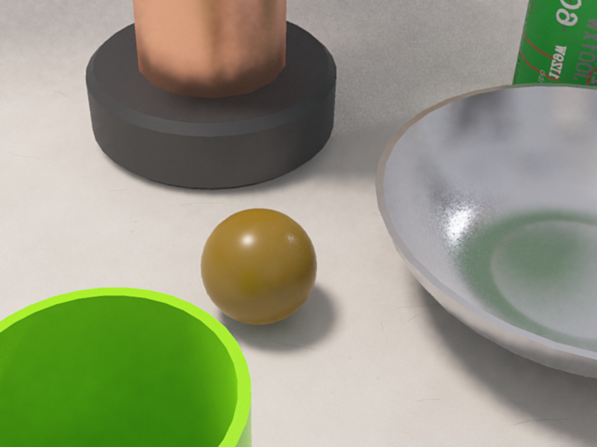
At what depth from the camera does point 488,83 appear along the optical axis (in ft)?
1.598

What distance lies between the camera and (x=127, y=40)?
1.446 ft

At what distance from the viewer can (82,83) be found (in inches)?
18.76

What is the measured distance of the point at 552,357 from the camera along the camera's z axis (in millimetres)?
286

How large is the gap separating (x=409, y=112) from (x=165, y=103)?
0.430 ft

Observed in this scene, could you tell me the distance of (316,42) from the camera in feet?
1.458

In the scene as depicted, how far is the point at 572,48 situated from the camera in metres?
0.414

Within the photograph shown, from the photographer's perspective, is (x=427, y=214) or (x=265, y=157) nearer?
(x=427, y=214)

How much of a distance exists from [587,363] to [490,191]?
0.420 feet

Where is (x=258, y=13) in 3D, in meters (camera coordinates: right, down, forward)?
(-0.017, -0.089, 0.386)

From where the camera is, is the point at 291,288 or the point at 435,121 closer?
the point at 291,288

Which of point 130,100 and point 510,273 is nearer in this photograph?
point 510,273

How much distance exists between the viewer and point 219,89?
400 mm

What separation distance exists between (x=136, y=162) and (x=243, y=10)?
0.082 meters

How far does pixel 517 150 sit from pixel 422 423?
0.148 meters

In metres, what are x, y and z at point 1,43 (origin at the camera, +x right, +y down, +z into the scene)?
(-0.164, -0.100, 0.507)

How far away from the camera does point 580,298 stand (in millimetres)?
354
